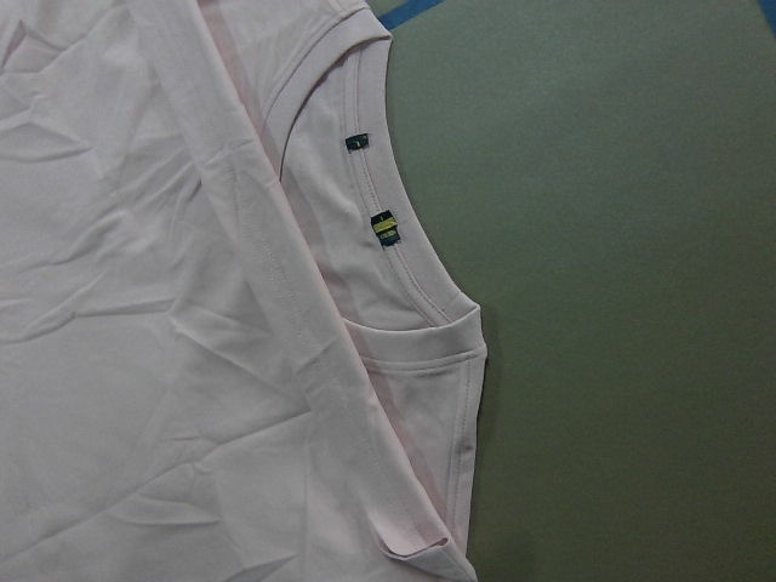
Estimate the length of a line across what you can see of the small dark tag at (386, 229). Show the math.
Physical span ≈ 1.8 cm
Opposite edges: (378, 213), (393, 242)
Span in pixels = sqrt((393 - 378)^2 + (242 - 213)^2) = 33 px
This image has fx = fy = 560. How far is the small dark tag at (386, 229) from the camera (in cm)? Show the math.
Depth = focal length * physical span / span in pixels = 560 * 1.8 / 33 = 30.5 cm
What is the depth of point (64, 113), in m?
0.359
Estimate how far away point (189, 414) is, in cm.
32.3
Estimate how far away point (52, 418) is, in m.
0.348
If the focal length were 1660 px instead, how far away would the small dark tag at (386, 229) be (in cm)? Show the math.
Depth = focal length * physical span / span in pixels = 1660 * 1.8 / 33 = 90.5 cm
